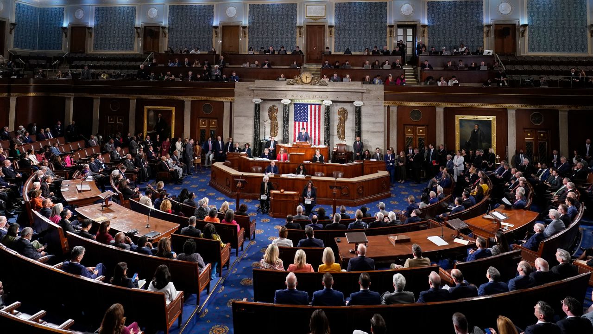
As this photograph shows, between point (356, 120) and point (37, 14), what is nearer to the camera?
point (356, 120)

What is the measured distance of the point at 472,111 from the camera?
17.2m

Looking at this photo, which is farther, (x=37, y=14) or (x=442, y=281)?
(x=37, y=14)

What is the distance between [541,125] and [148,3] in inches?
878

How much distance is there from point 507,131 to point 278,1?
14125 millimetres

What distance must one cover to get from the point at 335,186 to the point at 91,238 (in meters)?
6.69

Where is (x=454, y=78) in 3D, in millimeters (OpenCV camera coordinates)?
(7248, -4055, 17438)

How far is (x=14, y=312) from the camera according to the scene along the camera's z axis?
161 inches

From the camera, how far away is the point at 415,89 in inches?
680

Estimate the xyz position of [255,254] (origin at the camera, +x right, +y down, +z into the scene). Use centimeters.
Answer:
(-84, 177, 767)

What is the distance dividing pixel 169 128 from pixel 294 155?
748 cm

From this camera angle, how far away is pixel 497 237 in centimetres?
614

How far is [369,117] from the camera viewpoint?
57.2ft

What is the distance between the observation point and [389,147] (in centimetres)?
1759

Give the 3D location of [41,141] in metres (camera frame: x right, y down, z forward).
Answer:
(-10.29, -1.04, 15.34)

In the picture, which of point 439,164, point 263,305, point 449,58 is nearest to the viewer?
point 263,305

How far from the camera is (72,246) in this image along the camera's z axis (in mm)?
6219

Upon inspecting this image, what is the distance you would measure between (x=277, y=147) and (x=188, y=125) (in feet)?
17.5

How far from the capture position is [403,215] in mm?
9125

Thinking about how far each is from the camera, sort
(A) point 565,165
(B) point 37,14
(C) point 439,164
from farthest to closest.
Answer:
1. (B) point 37,14
2. (C) point 439,164
3. (A) point 565,165

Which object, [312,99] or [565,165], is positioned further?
[312,99]

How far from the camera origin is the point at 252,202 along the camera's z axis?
12266 mm

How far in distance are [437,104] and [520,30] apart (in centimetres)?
787
